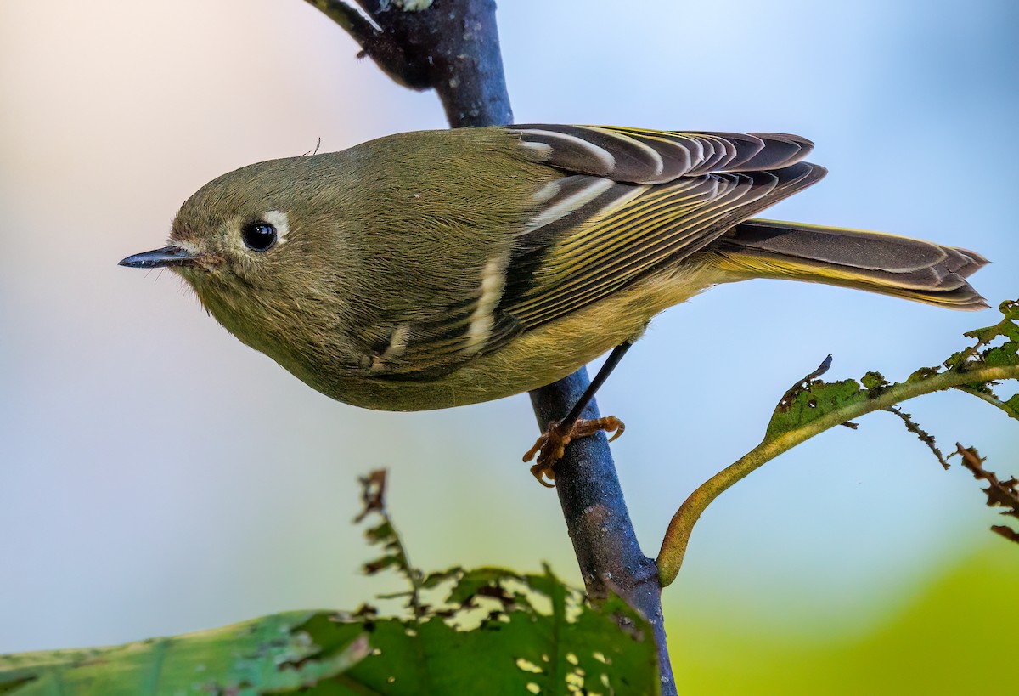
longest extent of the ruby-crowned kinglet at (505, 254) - 9.4 cm
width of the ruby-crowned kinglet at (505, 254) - 2.8 cm
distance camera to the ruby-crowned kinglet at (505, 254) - 15.5 cm
